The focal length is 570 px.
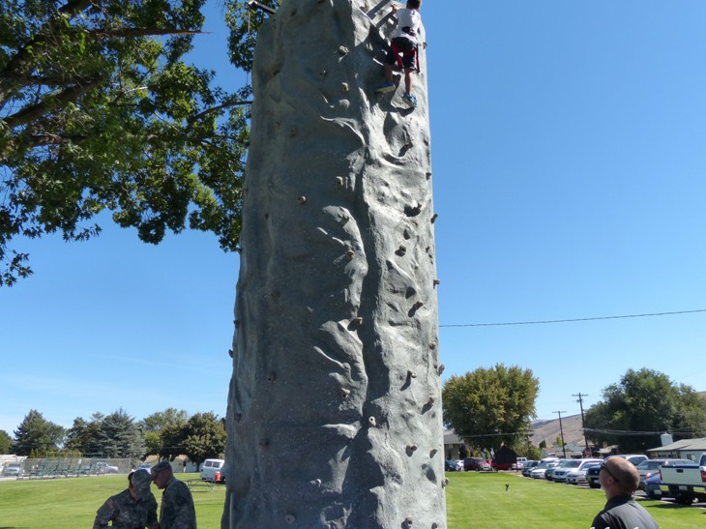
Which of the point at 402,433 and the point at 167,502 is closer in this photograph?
the point at 402,433

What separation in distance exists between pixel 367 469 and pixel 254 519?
808mm

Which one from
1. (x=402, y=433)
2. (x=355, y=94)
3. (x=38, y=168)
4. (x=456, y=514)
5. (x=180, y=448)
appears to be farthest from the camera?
(x=180, y=448)

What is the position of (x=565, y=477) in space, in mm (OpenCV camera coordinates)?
(13664, 13689, 36829)

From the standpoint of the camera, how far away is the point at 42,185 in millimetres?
10504

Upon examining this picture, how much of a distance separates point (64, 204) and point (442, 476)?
30.4 feet

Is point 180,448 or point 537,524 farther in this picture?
point 180,448

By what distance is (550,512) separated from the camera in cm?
1757

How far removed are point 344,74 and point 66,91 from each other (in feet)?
27.2

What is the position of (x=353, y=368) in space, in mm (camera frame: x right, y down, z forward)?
(3, 712, 3902)

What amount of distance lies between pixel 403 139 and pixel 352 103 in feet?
1.77

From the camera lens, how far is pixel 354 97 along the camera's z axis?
464 cm

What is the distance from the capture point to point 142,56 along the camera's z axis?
12030mm

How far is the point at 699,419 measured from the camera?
231 feet

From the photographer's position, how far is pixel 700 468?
20627mm

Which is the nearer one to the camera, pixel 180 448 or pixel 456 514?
pixel 456 514

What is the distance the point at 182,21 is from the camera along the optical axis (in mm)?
11954

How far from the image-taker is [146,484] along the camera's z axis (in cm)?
584

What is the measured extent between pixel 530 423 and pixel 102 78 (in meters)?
58.7

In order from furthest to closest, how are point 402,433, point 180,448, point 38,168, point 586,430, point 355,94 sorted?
point 586,430 > point 180,448 > point 38,168 > point 355,94 > point 402,433

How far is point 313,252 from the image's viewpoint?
4.16 m

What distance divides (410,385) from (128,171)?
33.2ft

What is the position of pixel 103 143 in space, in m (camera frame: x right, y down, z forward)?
(-4.11, -2.00, 9.41)
